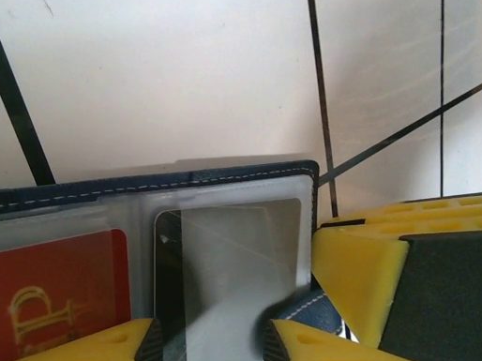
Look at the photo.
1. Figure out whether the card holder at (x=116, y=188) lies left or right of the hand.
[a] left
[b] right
[a]
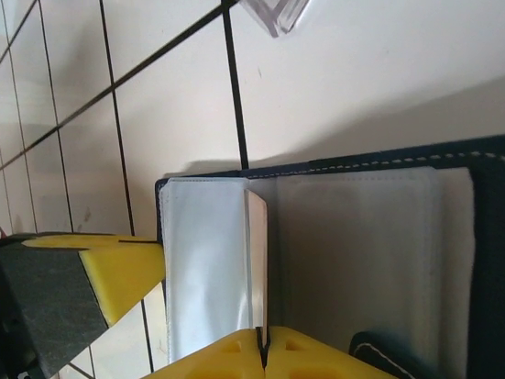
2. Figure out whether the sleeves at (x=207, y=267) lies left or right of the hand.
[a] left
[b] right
[a]
